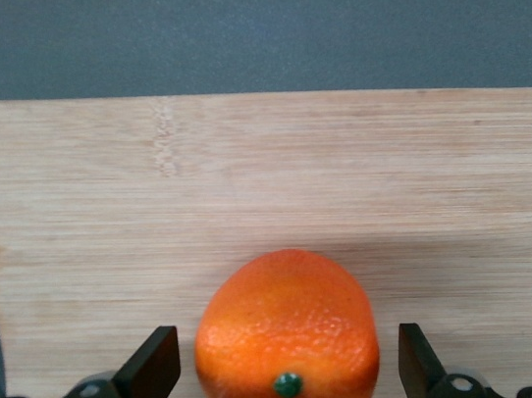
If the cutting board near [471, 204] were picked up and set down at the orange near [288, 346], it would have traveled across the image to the left.
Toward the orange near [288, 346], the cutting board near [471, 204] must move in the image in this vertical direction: down.
